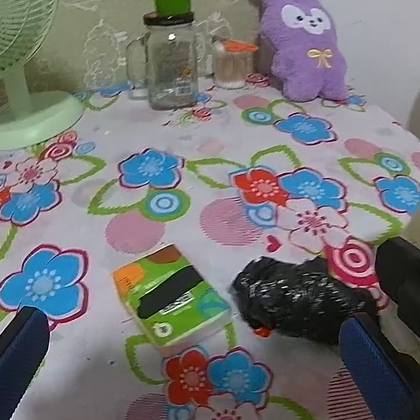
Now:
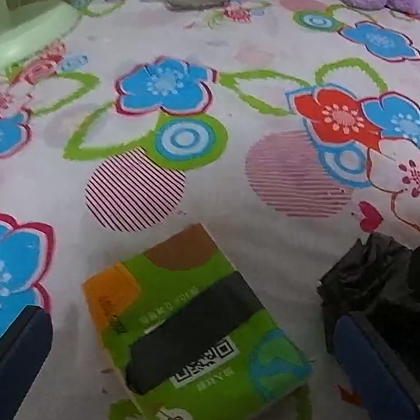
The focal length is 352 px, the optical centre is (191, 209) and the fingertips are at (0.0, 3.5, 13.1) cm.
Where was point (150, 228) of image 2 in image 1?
[146, 250]
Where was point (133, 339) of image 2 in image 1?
[141, 295]
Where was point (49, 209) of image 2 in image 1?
[82, 242]
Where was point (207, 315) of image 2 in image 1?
[178, 283]
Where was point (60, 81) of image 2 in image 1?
[77, 161]
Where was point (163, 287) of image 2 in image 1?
[156, 271]
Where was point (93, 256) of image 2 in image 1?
[113, 266]
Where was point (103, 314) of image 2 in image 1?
[125, 284]
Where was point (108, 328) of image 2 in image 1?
[128, 291]
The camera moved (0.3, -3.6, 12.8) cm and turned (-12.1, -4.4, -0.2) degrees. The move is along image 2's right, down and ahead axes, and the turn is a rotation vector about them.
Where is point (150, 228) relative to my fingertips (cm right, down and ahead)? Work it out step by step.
Same point in image 1: (146, 250)
Lens distortion: small
Corrected for the turn = (146, 250) rotated by (12.1, 4.4, 0.2) degrees = (173, 175)
Shift in y = 175 - 228 = -53 px
Pixels from centre = 175 - 209 = -34 px
Depth = (focal length * move down - pixels from centre * move ahead) / shift = (352 * (-3.6) - (-34) * 12.8) / (-53) = (-1267.2 - (-435.2)) / (-53) = -832 / (-53) = 15.7 cm
Right of the camera = (x - centre x) * depth / focal length = (150 - 191) * 15.7 / 352 = -1.8 cm
Down from the camera = (y - centre y) * depth / focal length = (228 - 209) * 15.7 / 352 = 0.8 cm
From the fingertips = (right, down, depth) - fingertips = (-1.8, 0.8, 15.7) - (0.0, 3.5, 13.1) = (-1.8, -2.7, 2.6) cm
Would closing now pinch that exact spot? no
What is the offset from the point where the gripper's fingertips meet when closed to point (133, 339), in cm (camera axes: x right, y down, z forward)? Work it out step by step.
Same point in image 1: (141, 295)
Lens distortion: small
Corrected for the turn = (141, 295) rotated by (12.1, 4.4, 0.2) degrees = (169, 218)
Shift in y = 218 - 339 = -121 px
Pixels from centre = 218 - 209 = 9 px
Depth = (focal length * move down - pixels from centre * move ahead) / shift = (352 * (-3.6) - 9 * 12.8) / (-121) = (-1267.2 - 115.2) / (-121) = -1382.4 / (-121) = 11.4 cm
Right of the camera ~ -2.0 cm
Down from the camera ~ 4.4 cm
From the fingertips = (right, down, depth) - fingertips = (-2.0, 4.4, 11.4) - (0.0, 3.5, 13.1) = (-2.0, 0.9, -1.7) cm
Would closing now pinch that exact spot? yes
